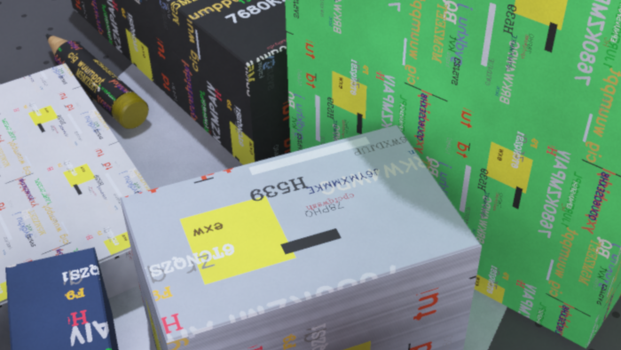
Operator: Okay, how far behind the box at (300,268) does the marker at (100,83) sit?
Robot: 17.7 centimetres
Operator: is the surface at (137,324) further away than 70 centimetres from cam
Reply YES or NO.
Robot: NO
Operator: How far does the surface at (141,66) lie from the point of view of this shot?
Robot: 52.5 centimetres
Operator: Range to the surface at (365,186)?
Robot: 34.7 centimetres
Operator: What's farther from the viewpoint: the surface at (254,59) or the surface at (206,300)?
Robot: The surface at (254,59)
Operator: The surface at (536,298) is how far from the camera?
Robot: 38.4 centimetres
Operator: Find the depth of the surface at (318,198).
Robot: 34.3 centimetres
